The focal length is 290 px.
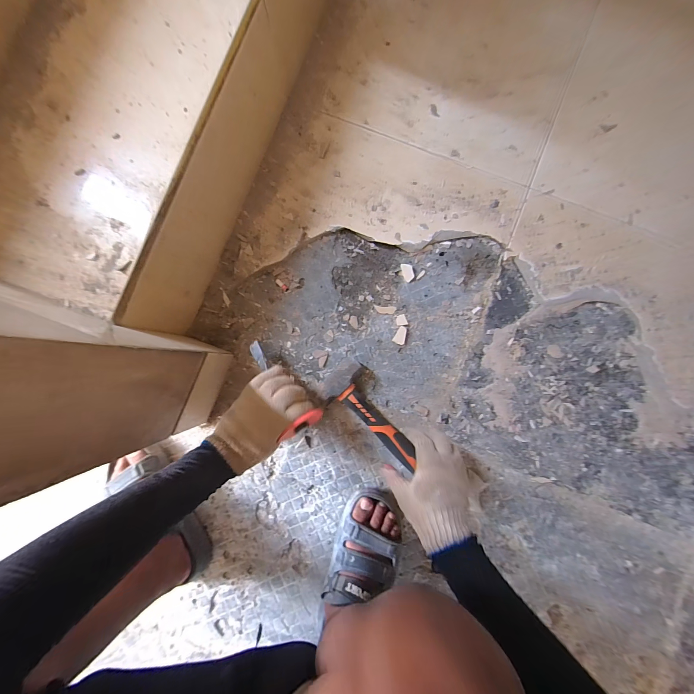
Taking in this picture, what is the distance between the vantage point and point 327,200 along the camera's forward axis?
0.560 metres

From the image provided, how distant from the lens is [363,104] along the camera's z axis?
571 millimetres

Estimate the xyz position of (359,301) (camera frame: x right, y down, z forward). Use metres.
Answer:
(0.024, -0.086, 0.560)

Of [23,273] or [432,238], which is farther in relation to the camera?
[432,238]

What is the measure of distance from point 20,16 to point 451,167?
0.658 meters

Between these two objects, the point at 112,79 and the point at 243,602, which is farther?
the point at 243,602

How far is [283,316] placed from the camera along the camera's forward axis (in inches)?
21.85

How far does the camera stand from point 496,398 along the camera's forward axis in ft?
1.773

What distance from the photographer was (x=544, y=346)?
547 mm

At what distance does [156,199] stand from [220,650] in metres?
0.744

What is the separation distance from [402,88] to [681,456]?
858 millimetres

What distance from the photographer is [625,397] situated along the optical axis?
0.542 m

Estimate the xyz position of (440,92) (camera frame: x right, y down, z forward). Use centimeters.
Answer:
(18.0, -49.1, 56.8)

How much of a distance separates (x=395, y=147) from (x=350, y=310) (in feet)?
1.059

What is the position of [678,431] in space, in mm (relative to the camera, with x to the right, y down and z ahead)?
(605, 153, 536)

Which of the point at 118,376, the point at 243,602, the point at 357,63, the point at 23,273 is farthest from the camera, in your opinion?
the point at 357,63

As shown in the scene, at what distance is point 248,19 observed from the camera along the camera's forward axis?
0.404 meters

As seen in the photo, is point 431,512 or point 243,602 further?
point 243,602

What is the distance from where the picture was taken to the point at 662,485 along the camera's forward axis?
0.522m

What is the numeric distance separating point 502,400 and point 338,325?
33.0cm

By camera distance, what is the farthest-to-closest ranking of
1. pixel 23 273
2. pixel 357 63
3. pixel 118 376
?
pixel 357 63, pixel 23 273, pixel 118 376

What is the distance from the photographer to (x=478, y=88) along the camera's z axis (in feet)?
1.891

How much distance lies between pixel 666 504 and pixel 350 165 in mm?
842
